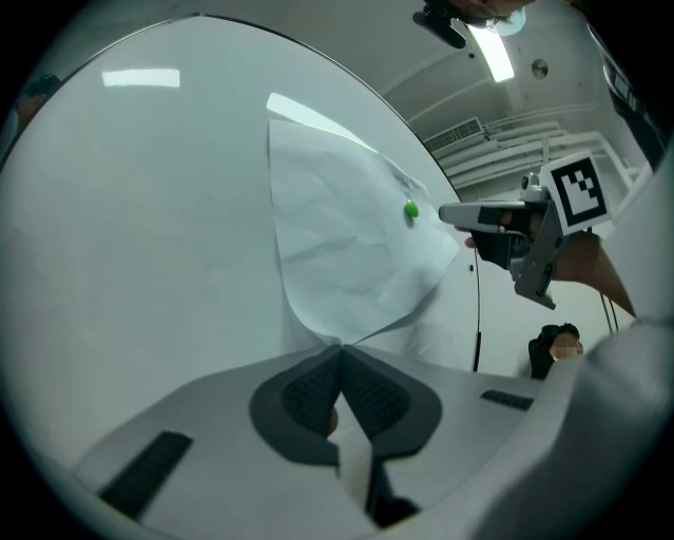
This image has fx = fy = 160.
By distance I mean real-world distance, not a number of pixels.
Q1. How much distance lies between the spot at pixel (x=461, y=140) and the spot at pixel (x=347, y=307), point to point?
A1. 209.1 centimeters.

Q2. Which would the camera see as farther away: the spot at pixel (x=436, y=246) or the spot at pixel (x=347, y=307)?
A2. The spot at pixel (x=436, y=246).

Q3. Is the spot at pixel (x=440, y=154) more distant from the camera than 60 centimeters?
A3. Yes.

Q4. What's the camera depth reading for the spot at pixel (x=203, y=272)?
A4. 7.6 centimeters.

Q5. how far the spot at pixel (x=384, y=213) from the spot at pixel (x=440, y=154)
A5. 202.1 centimeters.

